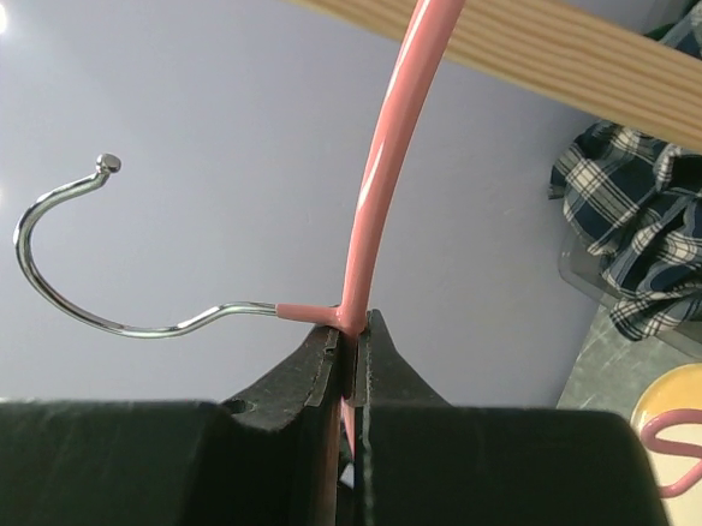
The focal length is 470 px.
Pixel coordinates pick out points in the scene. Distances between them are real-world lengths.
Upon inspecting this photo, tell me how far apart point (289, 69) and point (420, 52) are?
573mm

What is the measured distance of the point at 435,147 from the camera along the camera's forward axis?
650mm

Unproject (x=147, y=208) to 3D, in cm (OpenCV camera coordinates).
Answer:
(-27.8, -7.5, 65.5)

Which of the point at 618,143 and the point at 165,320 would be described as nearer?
the point at 618,143

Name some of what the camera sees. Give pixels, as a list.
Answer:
- hanger (384, 169)

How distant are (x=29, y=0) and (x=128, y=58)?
127 millimetres

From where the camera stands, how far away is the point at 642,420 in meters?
0.566

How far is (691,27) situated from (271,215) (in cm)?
51.2

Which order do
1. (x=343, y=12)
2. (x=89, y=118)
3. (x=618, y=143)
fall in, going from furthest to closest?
1. (x=89, y=118)
2. (x=618, y=143)
3. (x=343, y=12)

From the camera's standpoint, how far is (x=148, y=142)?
63.2 centimetres

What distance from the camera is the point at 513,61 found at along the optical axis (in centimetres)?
25.2

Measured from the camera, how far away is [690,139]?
11.00 inches

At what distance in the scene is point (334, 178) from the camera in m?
0.651

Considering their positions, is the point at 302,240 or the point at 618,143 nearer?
the point at 618,143

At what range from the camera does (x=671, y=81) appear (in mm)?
266

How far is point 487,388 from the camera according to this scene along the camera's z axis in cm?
75.8

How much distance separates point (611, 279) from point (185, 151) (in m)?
0.560

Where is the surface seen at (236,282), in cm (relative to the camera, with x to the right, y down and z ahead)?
(-16.4, 2.8, 68.4)
